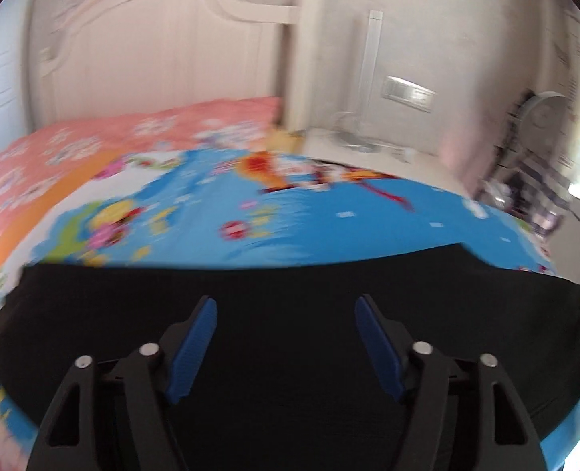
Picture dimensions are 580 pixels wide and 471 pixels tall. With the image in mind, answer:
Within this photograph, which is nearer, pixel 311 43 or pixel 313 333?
pixel 313 333

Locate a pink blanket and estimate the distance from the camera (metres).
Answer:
[88,142], 0.595 metres

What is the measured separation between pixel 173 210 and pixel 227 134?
29.7cm

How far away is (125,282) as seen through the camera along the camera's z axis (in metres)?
0.220

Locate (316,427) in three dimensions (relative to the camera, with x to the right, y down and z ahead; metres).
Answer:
(0.020, 0.140, 0.140)

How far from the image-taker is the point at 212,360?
17.5cm

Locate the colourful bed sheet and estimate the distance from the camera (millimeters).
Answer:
(288, 222), 340 millimeters

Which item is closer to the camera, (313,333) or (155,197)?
(313,333)

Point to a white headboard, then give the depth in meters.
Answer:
[148, 54], 0.646 meters

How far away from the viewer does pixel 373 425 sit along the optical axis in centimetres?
14.1

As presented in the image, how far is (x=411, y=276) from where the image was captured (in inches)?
10.15

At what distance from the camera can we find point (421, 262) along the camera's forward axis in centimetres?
27.1

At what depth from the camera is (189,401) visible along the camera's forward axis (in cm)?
14.4

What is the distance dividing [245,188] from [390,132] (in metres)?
0.656

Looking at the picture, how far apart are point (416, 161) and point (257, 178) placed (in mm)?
610

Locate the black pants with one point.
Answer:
[288, 286]

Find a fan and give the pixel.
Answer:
(544,114)

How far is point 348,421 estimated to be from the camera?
0.144 metres

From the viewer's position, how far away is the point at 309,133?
0.806 m

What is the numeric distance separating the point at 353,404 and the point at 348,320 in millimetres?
80

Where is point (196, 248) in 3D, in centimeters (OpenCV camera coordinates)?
(-11.4, 1.6, 28.6)

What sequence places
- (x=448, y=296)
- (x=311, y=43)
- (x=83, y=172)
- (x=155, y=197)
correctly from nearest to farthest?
(x=448, y=296)
(x=155, y=197)
(x=83, y=172)
(x=311, y=43)
